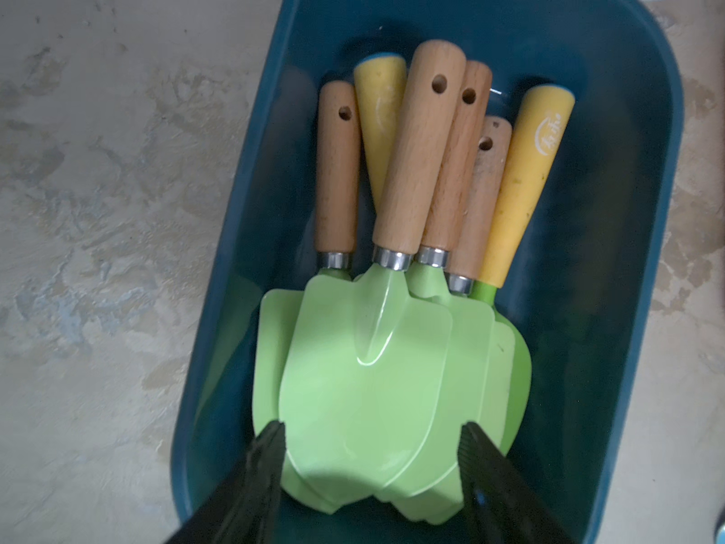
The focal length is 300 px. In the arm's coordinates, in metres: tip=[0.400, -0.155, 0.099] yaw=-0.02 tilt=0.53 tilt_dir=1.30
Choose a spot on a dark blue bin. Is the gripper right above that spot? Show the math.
Dark blue bin: at (614, 189)
Going straight down, the gripper lands at: (364, 387)
Error right in the picture ≈ 0.115 m
Error up in the picture ≈ 0.084 m
Picture right, in the arm's axes = (cos(yaw), sin(yaw)) = (cos(-0.02), sin(-0.02)) = (1.000, -0.020)
Picture up, in the arm's axes = (-sin(yaw), cos(yaw)) = (0.020, 1.000)
Move = error right · picture right + error up · picture up = 0.115 · (1.000, -0.020) + 0.084 · (0.020, 1.000) = (0.117, 0.082) m
Goal = tip + move = (0.400, -0.155) + (0.117, 0.082) = (0.517, -0.073) m
Distance to move = √(0.117² + 0.082²) = 0.143 m
Lined up (within 0.02 m)? 0.143 ≥ 0.02, so no
